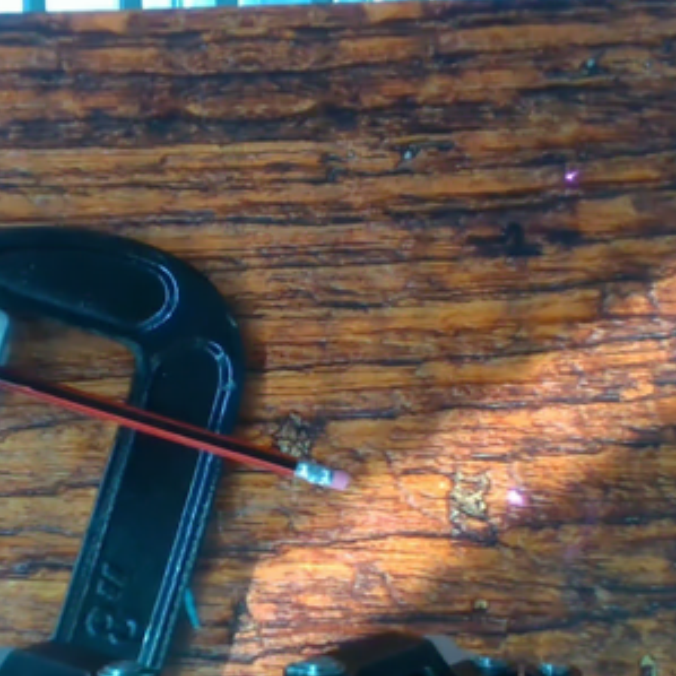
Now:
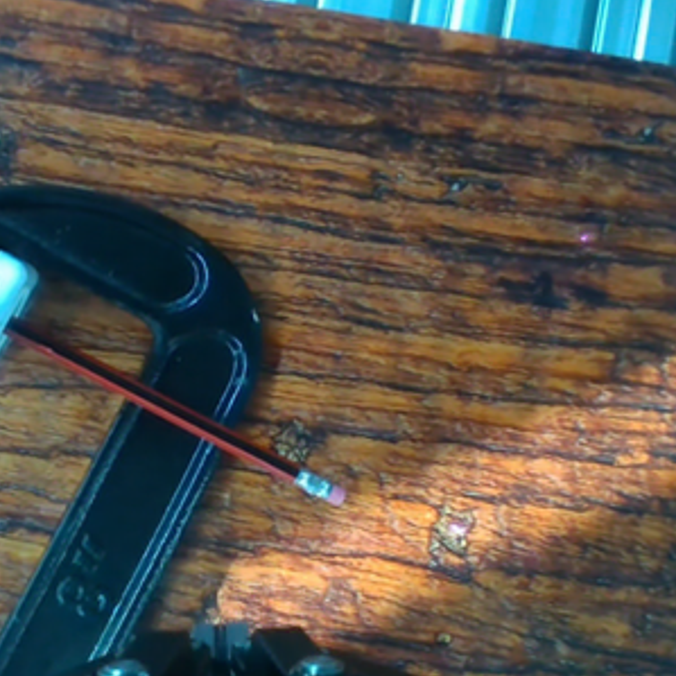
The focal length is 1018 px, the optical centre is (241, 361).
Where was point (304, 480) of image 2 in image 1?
[303, 471]
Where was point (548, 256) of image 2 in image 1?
[513, 206]
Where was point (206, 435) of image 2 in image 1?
[202, 445]
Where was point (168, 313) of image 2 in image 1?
[144, 331]
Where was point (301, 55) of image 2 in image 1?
[231, 54]
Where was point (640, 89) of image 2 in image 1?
[576, 22]
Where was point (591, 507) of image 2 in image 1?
[604, 447]
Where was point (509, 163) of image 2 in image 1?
[458, 121]
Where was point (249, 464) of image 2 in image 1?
[252, 466]
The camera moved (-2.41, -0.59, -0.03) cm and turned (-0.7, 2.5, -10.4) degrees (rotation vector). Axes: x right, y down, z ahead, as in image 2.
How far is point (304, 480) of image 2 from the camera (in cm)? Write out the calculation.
Same point in image 1: (303, 471)
Lens distortion: small
Corrected for the turn = (303, 471) rotated by (0.7, -2.5, 10.4) degrees = (239, 464)
Shift in x = 239 − 304 = -65 px
Pixels from centre = 239 − 241 = -2 px
Depth = (focal length × move right − pixels from centre × move ahead) / shift = (1018 × (-2.41) − (-2) × (-0.03)) / (-65) = (-2453.38 − 0.06) / (-65) = -2453.44 / (-65) = 37.7 cm
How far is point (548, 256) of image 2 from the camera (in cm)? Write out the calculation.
Same point in image 1: (513, 206)
Lens distortion: small
Corrected for the turn = (513, 206) rotated by (0.7, -2.5, 10.4) degrees = (491, 242)
Shift in x = 491 − 548 = -57 px
Pixels from centre = 491 − 241 = 250 px
Depth = (focal length × move right − pixels from centre × move ahead) / shift = (1018 × (-2.41) − 250 × (-0.03)) / (-57) = (-2453.38 − (-7.5)) / (-57) = -2445.88 / (-57) = 42.9 cm
